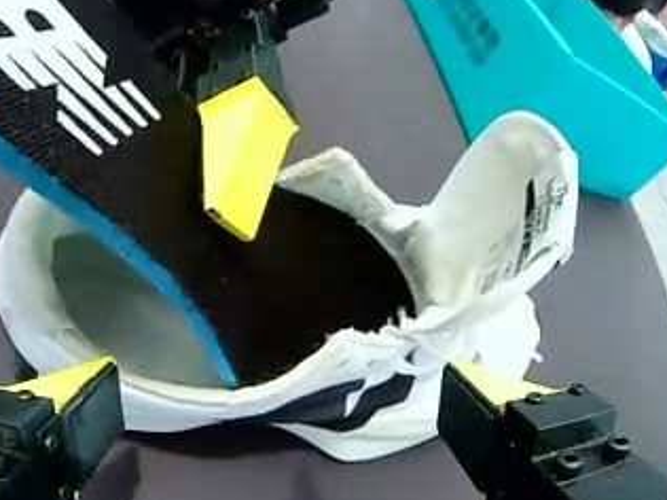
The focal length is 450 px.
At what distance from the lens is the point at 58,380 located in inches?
3.30

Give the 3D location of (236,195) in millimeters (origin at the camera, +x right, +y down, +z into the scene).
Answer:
(-25, -14, 111)

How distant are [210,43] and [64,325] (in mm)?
105

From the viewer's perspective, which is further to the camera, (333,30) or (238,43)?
(333,30)

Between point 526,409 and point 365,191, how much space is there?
0.106 metres

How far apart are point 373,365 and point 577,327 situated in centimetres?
29.2

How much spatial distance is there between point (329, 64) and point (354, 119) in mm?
70

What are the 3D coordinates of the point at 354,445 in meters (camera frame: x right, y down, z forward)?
(0.013, 0.100, 0.213)

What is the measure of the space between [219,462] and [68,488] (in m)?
0.141

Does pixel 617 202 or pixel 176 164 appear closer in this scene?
pixel 176 164

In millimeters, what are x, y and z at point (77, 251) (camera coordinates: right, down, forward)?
(-80, 2, 123)

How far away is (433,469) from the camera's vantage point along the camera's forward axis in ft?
0.798

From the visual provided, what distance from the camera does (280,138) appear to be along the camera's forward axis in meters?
0.122

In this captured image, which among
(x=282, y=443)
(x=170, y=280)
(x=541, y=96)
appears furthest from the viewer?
(x=541, y=96)

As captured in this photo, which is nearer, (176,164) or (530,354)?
(176,164)

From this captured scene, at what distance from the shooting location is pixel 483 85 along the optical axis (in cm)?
40.0

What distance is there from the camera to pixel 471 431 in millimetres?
96

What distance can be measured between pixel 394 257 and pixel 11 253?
5.63 inches

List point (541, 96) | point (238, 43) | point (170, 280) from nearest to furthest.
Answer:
point (170, 280), point (238, 43), point (541, 96)

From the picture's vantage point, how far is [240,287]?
0.384 feet

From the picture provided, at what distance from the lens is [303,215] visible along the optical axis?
0.523 feet

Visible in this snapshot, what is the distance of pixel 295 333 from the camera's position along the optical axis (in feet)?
0.458

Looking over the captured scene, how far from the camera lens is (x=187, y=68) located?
0.143m
